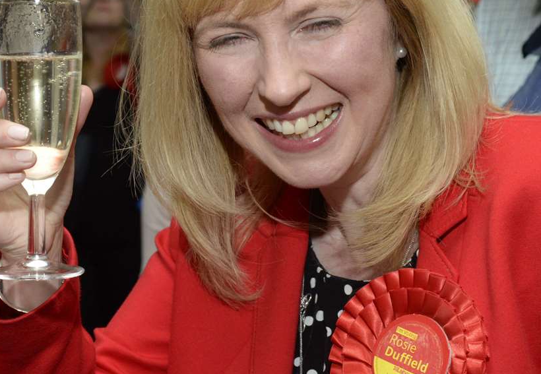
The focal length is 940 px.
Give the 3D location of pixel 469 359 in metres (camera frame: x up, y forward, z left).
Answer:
(-0.22, 1.22, -0.25)

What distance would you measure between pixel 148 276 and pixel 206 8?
0.52 m

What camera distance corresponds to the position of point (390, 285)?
1311mm

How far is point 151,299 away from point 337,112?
478mm

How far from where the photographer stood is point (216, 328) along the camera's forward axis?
1.50 meters

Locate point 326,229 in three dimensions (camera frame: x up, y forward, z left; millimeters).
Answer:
(-71, 1576, -94)

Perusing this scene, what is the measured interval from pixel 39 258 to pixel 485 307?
593 millimetres

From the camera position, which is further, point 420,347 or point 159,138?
point 159,138

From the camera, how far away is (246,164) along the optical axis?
164 cm

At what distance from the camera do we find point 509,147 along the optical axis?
54.1 inches

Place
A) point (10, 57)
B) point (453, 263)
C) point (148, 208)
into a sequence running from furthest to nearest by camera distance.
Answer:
point (148, 208), point (453, 263), point (10, 57)

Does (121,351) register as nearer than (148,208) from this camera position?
Yes

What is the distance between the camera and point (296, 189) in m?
1.61

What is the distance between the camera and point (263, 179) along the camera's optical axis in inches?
63.9

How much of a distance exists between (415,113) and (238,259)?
0.37 metres

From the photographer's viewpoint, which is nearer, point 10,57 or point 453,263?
point 10,57

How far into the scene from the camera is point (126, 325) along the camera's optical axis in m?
1.57

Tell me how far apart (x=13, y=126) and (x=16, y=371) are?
377mm

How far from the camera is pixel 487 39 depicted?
8.26 ft

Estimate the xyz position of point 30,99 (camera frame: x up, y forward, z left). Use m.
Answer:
(0.11, 1.12, 0.29)

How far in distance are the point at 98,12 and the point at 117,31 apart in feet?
0.31

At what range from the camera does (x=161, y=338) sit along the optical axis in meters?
1.57

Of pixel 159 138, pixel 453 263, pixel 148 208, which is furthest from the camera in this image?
pixel 148 208
